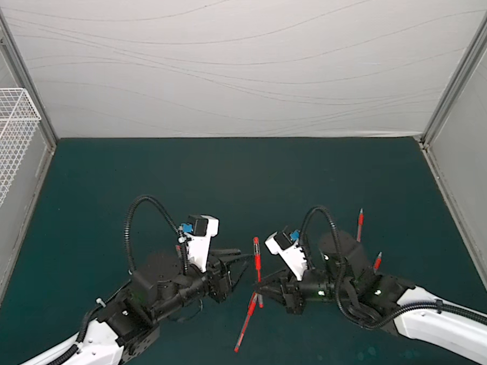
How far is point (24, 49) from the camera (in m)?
1.021
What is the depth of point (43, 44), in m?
1.006
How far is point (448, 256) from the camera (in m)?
0.989
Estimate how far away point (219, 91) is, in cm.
113.3
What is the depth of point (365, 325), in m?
0.605
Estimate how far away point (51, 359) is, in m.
0.500
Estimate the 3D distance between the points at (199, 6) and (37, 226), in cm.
71.0
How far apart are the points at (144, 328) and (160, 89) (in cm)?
70.7
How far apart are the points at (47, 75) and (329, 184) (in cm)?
84.8
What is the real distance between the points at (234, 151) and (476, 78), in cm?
68.4
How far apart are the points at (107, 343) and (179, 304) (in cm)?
13.3
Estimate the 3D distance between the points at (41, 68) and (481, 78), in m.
1.171
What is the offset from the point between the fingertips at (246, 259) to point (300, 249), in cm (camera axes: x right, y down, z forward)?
9.6, -2.6, -3.4
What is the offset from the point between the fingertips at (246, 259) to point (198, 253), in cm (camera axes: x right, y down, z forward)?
-8.6, -2.6, -7.5
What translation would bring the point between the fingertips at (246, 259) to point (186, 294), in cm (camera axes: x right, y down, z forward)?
-10.3, 3.8, -9.4
